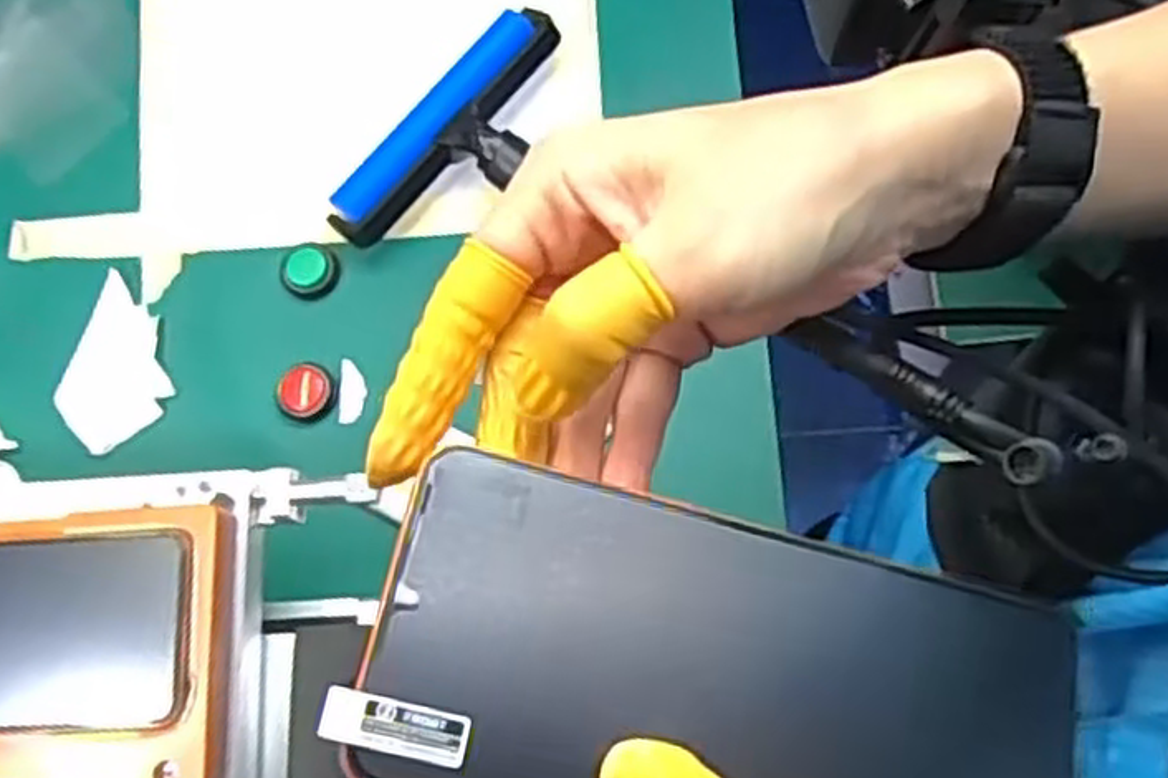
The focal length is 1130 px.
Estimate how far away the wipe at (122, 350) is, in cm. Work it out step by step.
Edge pixels: (113, 268), (93, 456)
Actual size ≈ 10.3 cm
Size in the image = √((113 - 93)² + (456 - 268)²) = 189 px
Distance = focal length × actual size / size in the image = 1130 × 10.3 / 189 = 61.6 cm
